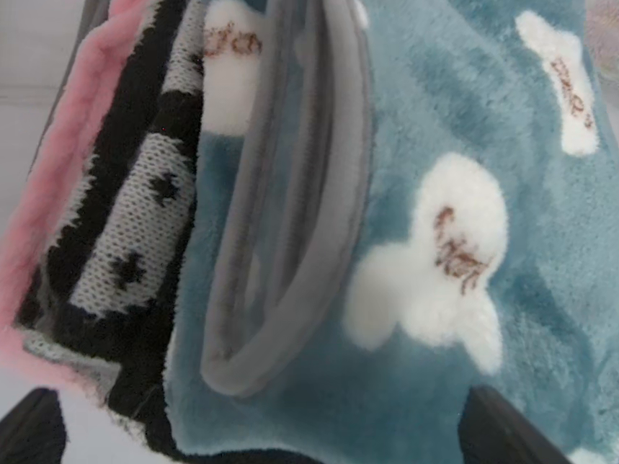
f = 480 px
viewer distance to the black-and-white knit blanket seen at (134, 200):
6.4 in.
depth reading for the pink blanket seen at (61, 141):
8.3 in.
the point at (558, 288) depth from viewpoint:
6.8 in.
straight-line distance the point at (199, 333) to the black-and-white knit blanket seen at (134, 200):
2.2 in.
